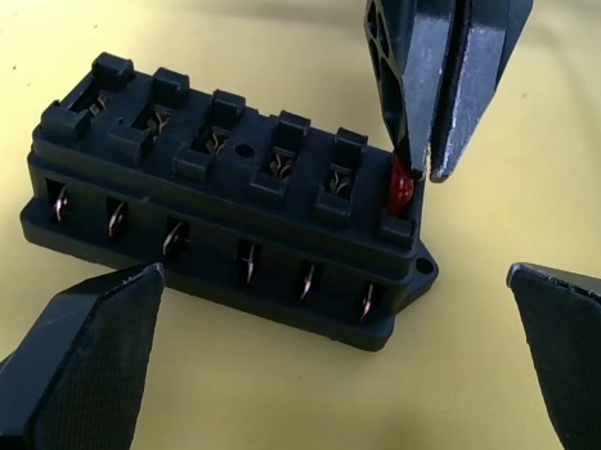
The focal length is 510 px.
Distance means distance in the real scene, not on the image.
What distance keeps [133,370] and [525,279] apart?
0.236 feet

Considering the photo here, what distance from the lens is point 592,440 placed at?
0.075 m

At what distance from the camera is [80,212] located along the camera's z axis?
0.414ft

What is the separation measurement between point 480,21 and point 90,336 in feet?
0.308

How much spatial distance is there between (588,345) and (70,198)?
11.4cm

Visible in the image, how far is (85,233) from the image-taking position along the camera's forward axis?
0.126m

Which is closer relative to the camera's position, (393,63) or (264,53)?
(393,63)

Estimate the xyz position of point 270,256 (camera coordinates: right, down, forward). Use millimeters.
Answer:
(-8, 7, 120)

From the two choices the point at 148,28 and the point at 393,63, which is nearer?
the point at 393,63

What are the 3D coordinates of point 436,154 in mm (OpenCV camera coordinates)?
(29, -15, 111)

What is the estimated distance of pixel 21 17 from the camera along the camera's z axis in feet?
0.623

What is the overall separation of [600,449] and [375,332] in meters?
0.055

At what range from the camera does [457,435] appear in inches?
4.58

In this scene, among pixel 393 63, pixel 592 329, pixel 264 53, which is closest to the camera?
pixel 592 329

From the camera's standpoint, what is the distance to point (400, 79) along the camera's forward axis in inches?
4.22

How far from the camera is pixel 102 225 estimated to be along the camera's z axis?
0.126 metres

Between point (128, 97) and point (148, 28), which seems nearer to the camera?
point (128, 97)

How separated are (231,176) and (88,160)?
1.31 inches

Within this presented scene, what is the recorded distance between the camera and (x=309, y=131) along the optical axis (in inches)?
5.14

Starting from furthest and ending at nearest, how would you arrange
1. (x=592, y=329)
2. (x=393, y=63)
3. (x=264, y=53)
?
(x=264, y=53), (x=393, y=63), (x=592, y=329)

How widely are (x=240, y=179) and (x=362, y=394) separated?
0.059 metres

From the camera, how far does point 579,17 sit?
22.7cm

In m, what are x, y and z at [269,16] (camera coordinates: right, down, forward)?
(-0.013, -0.083, 0.204)
